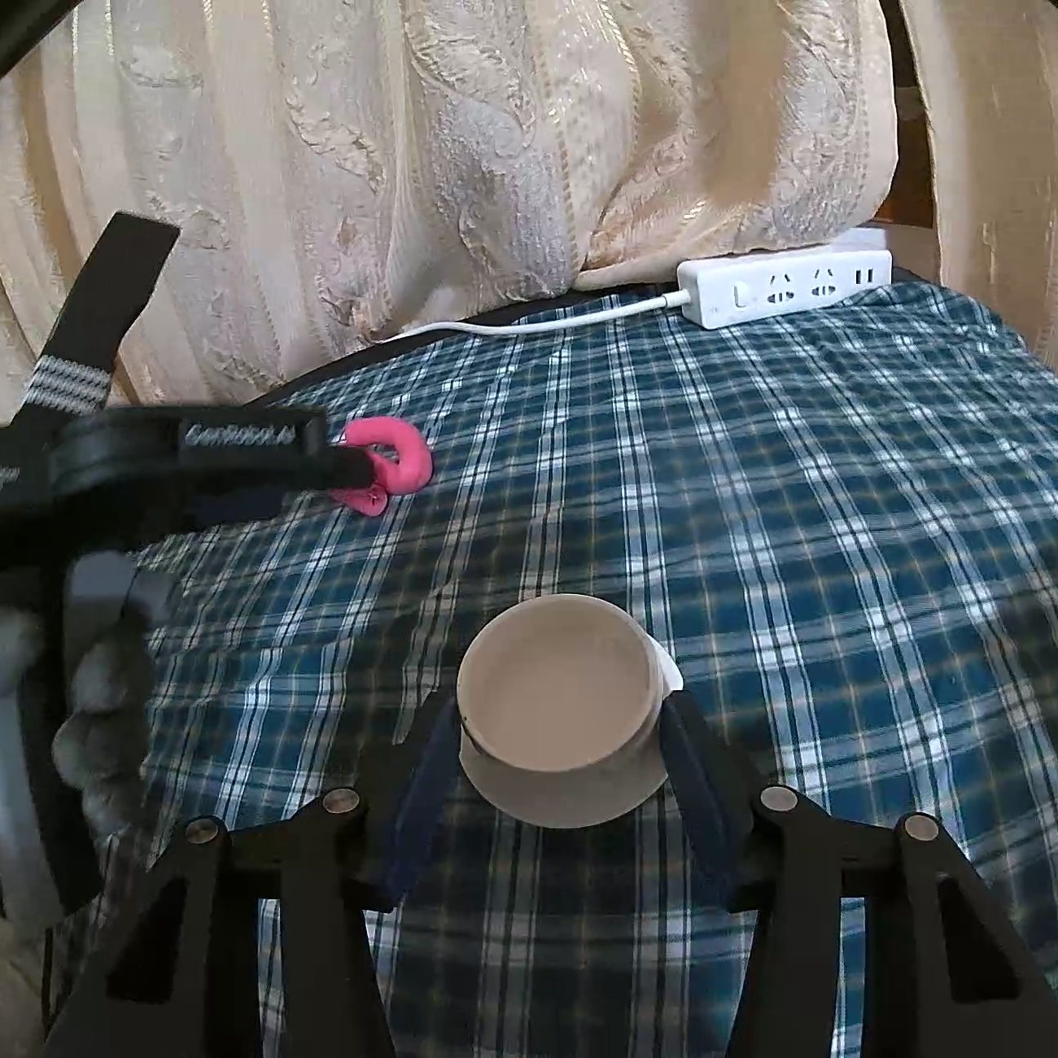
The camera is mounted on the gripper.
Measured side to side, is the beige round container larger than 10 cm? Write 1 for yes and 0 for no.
0

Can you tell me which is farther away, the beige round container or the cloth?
Out of the beige round container and the cloth, the one further from the camera is the cloth.

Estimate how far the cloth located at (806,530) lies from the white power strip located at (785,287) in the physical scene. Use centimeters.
The distance of the white power strip from the cloth is about 23.0 cm.

